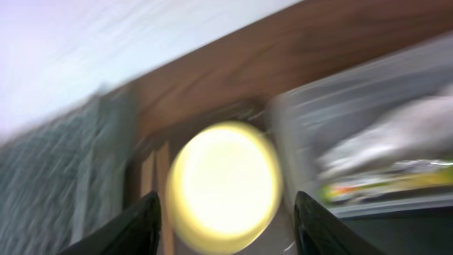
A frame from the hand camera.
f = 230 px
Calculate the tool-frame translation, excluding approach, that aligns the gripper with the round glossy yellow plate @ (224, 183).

left: 0.2 centimetres, down: 16.3 centimetres

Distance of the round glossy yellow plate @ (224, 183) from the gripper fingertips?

27.7 centimetres

